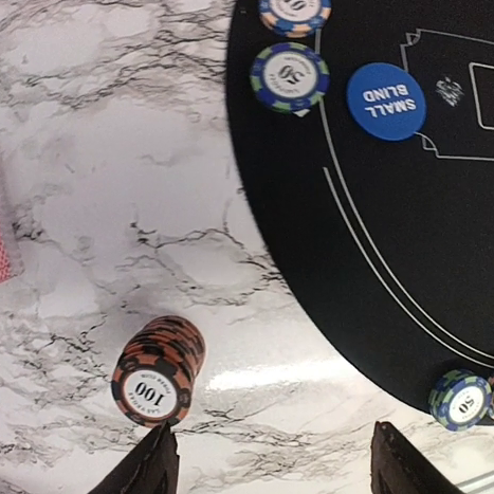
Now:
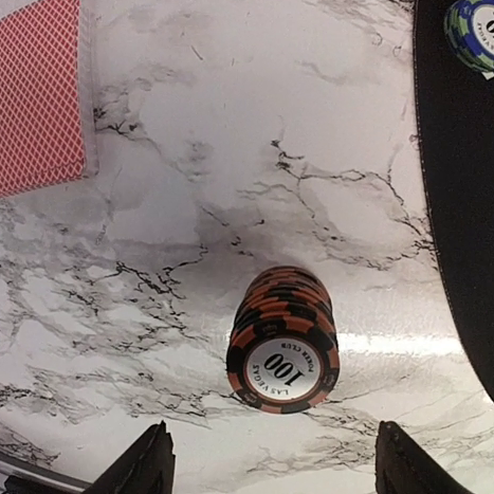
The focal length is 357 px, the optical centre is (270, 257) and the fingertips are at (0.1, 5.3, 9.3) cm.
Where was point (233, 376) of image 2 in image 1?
[119, 402]
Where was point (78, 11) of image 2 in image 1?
out of view
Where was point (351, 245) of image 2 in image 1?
[209, 290]
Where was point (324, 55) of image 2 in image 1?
[156, 145]
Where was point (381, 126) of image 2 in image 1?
[210, 189]
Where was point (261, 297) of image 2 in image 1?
[129, 343]
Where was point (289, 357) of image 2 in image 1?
[150, 383]
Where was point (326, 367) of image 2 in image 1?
[177, 388]
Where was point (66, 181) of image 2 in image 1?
[3, 280]
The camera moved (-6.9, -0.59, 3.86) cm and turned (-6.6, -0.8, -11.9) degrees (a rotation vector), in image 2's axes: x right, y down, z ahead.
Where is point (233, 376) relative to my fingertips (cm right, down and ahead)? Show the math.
In image 1: (119, 402)
Lens distortion: too large to triangulate
Estimated depth ≈ 12.1 cm
Right of the camera ≈ -1.3 cm
Down from the camera ≈ 4.2 cm
From the fingertips = (right, down, depth) - fingertips = (-1.3, 4.2, 12.1) - (0.1, 5.3, 9.3) = (-1.4, -1.1, 2.8) cm
Is that point where the fingertips would close? no
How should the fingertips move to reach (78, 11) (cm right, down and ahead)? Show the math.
In image 1: out of view, so can't triangulate
Estimated depth ≈ 11.9 cm
Right of the camera ≈ -8.7 cm
Down from the camera ≈ -11.2 cm
From the fingertips = (right, down, depth) - fingertips = (-8.7, -11.2, 11.9) - (0.1, 5.3, 9.3) = (-8.8, -16.5, 2.6) cm
Is that point where the fingertips would close? no
